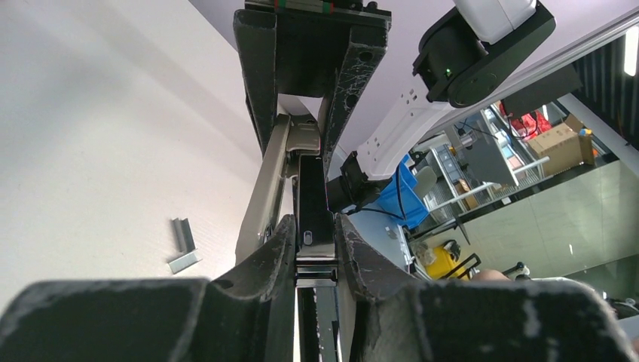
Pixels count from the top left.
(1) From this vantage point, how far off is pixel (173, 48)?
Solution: roughly 19.0 in
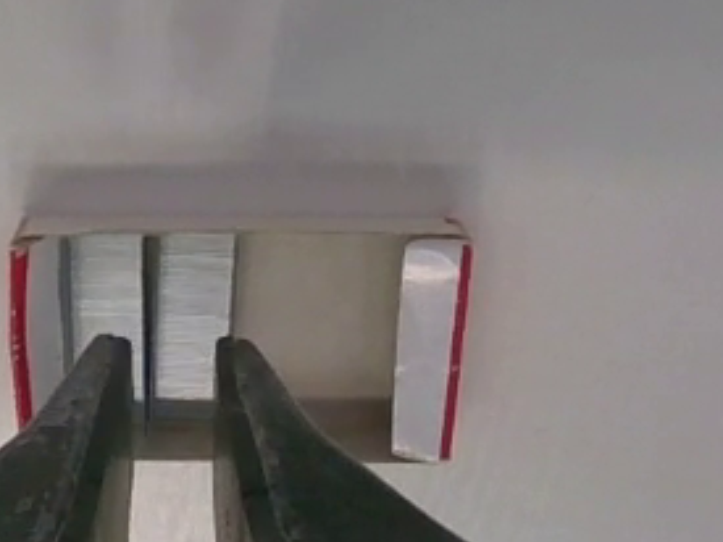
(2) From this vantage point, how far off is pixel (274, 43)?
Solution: roughly 6.5 in
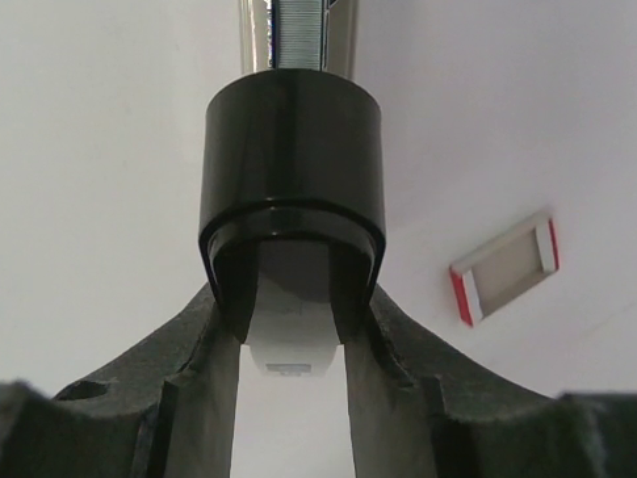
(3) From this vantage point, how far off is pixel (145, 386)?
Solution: roughly 2.9 in
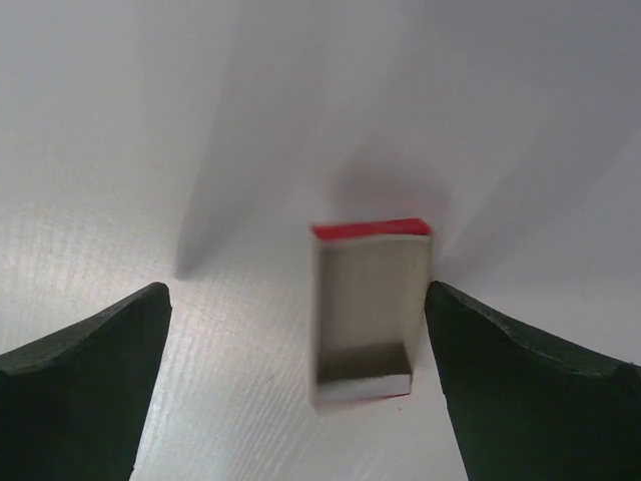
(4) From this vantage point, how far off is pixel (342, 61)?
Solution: roughly 4.8 in
